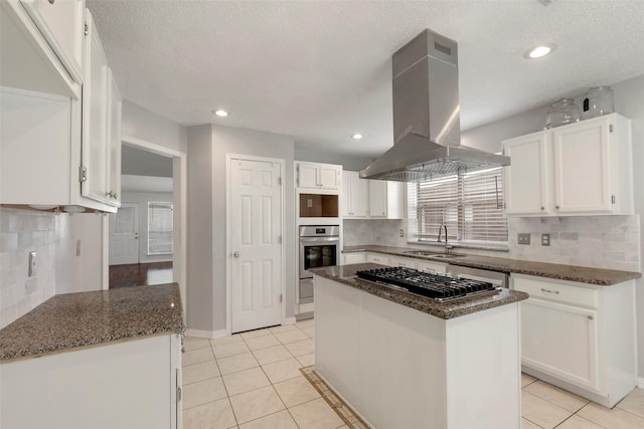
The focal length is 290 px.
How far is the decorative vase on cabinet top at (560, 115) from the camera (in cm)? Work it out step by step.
Endpoints: (545, 119), (580, 111)
Real size ≈ 32.0 cm
Size in the image = sqrt((580 - 545)^2 + (119 - 111)^2) = 36 px
Distance = focal length * real size / size in the image = 290 * 32.0 / 36 = 257.8 cm
